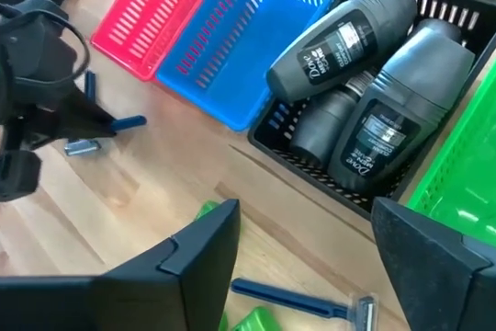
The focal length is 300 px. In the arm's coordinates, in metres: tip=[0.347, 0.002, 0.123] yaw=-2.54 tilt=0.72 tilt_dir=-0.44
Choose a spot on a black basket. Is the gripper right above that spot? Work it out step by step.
Black basket: pixel (416, 164)
Where the gripper would land: (369, 228)
Error right in the picture: about 0.037 m
Error up in the picture: about 0.034 m
Picture right, in the arm's axes = (cos(yaw), sin(yaw)) = (cos(-2.54), sin(-2.54)) = (-0.824, -0.566)
Picture up, in the arm's axes = (-sin(yaw), cos(yaw)) = (0.566, -0.824)
Move = error right * picture right + error up * picture up = 0.037 * (-0.824, -0.566) + 0.034 * (0.566, -0.824) = (-0.011, -0.049) m
Target = tip + move = (0.347, 0.002) + (-0.011, -0.049) = (0.336, -0.047) m
Length of the move = sqrt((-0.011)^2 + (-0.049)^2) = 0.050 m
Lined up (within 0.02 m)? 0.050 >= 0.02, so no
